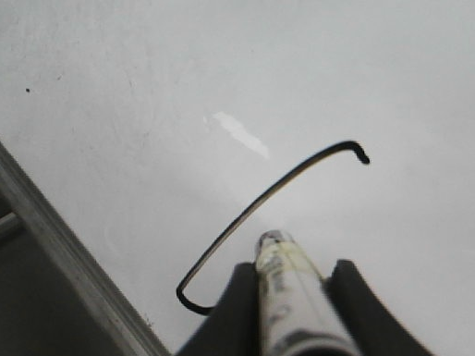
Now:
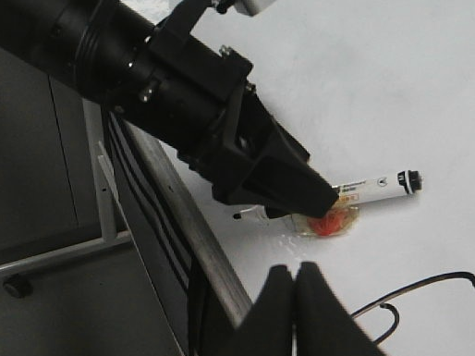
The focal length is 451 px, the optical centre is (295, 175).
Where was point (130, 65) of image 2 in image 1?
moved
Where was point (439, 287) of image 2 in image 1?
[317, 171]
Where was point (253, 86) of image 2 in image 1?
moved
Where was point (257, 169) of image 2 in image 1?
moved
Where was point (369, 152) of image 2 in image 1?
[195, 5]
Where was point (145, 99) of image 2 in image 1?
moved
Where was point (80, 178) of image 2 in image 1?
out of view
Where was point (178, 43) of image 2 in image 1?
moved
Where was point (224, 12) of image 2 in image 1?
moved
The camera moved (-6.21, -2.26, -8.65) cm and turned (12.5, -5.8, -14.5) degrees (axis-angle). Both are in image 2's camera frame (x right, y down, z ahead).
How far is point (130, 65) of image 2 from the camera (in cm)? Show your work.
In image 1: it moved, so can't triangulate
Depth ≈ 23.5 cm
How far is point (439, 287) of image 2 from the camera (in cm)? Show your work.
In image 1: (317, 171)
Lens distortion: small
Without the rotation = (317, 171) rotated by (-12.5, 5.8, 14.5) degrees = (352, 282)
Shift in x = 352 - 439 = -87 px
Pixels from centre = 352 - 295 = 57 px
Depth = (focal length · move right - pixels from centre · move ahead) / shift = (451 · (-6.21) - 57 · (-8.65)) / (-87) = (-2800.71 - (-493.05)) / (-87) = -2307.66 / (-87) = 26.5 cm
